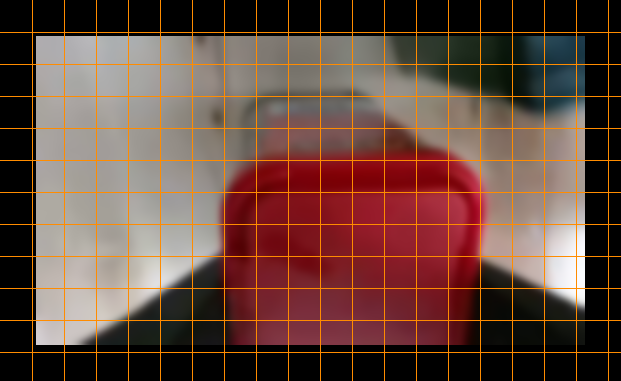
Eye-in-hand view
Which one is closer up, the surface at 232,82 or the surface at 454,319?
the surface at 454,319

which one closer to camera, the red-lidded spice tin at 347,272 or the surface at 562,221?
the red-lidded spice tin at 347,272

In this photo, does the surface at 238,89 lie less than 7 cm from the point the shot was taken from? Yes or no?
no

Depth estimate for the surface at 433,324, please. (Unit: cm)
8.6 cm

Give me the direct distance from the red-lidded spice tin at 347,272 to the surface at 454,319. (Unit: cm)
2.4 cm

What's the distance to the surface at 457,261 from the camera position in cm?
8.1 cm

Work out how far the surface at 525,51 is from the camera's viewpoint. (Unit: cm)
7.3 cm

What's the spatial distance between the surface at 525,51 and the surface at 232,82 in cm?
9.9 cm

